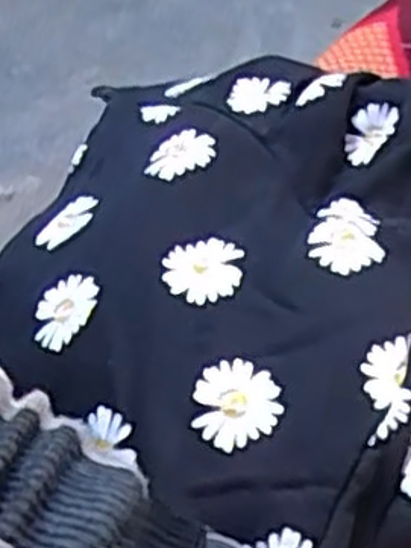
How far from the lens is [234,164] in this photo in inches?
18.04

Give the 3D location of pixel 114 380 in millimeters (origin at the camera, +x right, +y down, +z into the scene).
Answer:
(-37, 43, 398)

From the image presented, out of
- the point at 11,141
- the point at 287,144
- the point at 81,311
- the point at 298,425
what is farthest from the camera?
the point at 11,141

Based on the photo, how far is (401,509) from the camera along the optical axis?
1.286 ft

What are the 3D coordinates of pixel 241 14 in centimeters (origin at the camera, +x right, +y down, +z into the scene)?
(4.4, -31.4, 116.1)

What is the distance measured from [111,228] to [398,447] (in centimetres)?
15.9

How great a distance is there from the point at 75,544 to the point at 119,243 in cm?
19.1

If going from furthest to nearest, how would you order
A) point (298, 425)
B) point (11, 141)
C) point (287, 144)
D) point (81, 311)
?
point (11, 141)
point (287, 144)
point (81, 311)
point (298, 425)

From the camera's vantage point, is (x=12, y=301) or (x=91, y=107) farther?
(x=91, y=107)

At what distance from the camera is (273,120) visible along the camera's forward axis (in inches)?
18.83

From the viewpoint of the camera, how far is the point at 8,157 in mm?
1012

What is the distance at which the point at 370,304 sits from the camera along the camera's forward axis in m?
0.413

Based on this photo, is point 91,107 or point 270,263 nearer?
point 270,263

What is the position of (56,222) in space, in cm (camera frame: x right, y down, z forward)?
(-7.4, -2.6, 47.7)

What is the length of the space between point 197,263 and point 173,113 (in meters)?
0.118

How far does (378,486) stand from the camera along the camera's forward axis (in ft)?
1.278

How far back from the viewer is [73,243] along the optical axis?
45.7 cm

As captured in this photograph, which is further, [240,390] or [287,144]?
[287,144]

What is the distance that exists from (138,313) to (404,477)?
12.3 centimetres

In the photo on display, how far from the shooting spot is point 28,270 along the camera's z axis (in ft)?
1.524

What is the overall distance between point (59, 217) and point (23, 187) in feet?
1.693

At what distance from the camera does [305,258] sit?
42.9cm

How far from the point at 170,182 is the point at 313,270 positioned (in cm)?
8.1
